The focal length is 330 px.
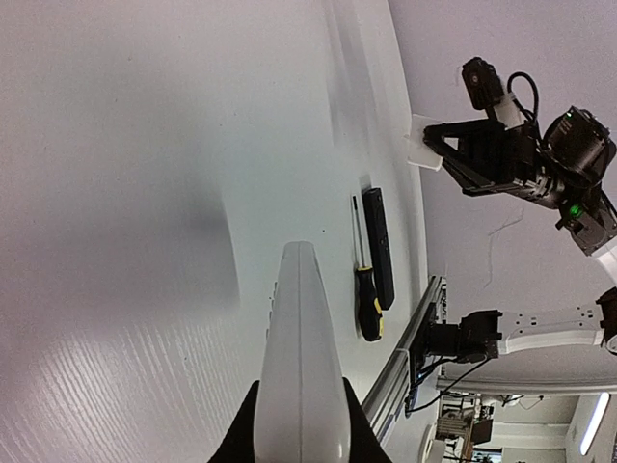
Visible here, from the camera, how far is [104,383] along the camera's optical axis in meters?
0.12

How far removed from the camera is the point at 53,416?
0.306 ft

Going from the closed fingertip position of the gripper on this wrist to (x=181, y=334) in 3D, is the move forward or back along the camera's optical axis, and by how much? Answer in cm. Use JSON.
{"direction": "forward", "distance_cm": 6.3}

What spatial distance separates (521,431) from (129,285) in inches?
228.43

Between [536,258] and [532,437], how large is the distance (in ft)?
17.20

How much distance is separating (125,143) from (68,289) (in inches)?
2.76

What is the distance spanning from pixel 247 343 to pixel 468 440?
309.3 centimetres

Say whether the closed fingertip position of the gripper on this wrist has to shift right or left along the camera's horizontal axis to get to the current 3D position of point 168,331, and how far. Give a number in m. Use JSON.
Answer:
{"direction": "left", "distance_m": 0.065}

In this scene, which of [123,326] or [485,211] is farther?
[485,211]

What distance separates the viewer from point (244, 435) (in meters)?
0.06

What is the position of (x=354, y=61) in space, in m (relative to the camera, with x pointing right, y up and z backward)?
(0.070, 0.208, -0.378)

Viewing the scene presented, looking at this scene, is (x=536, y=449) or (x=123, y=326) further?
(x=536, y=449)

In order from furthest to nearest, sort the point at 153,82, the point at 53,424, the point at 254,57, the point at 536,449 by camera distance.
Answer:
1. the point at 536,449
2. the point at 254,57
3. the point at 153,82
4. the point at 53,424

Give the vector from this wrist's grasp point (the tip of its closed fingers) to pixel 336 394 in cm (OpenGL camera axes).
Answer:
(0.8, 1.7, 3.0)

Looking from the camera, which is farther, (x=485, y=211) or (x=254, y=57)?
(x=485, y=211)

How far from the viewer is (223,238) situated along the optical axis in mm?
186

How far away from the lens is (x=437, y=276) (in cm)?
72.1

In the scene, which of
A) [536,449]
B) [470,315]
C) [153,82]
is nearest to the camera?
[153,82]

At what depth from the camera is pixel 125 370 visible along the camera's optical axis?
0.417 ft

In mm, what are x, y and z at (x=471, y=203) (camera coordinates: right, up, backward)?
(370, 48, -639)

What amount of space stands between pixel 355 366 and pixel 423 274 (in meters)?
0.36

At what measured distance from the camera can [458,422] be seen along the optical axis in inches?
94.76

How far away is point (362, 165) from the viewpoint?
373mm

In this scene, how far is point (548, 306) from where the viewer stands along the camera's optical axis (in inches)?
23.48

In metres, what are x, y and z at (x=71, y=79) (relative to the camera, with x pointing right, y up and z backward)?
(-0.098, 0.063, -0.109)

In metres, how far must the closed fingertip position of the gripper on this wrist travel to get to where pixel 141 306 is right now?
0.09

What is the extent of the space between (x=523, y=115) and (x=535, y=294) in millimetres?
530
